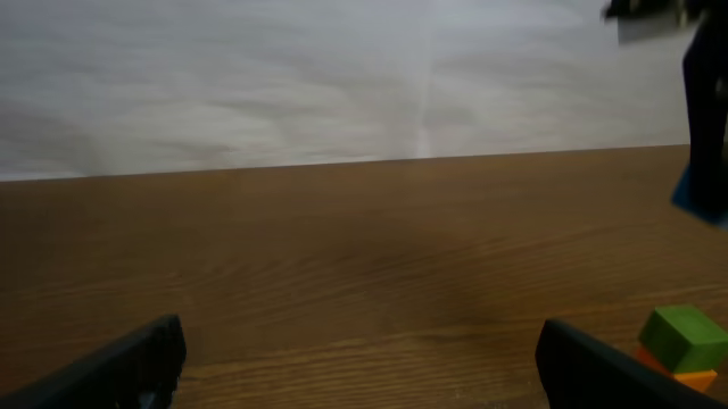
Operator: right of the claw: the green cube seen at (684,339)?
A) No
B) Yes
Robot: B
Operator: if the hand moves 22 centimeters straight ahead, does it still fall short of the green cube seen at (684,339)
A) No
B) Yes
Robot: A
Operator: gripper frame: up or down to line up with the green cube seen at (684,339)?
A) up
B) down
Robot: B
